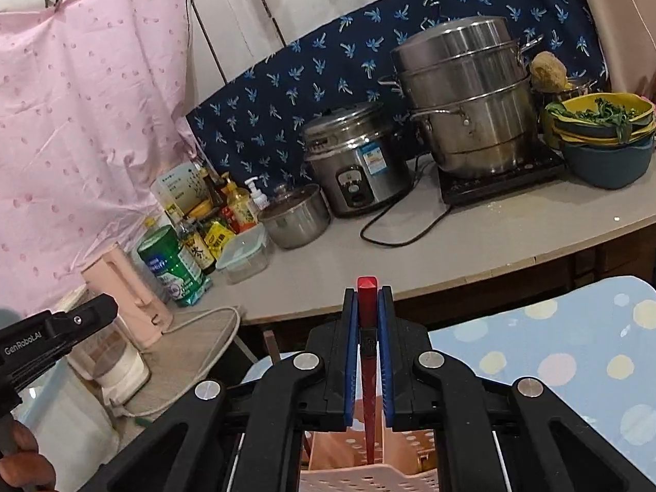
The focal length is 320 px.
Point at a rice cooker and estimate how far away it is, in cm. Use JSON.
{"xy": [353, 157], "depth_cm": 74.6}
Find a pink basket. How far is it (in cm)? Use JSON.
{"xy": [339, 479], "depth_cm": 18.1}
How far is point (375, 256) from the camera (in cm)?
63.7
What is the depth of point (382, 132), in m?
0.765
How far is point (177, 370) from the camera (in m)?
0.474
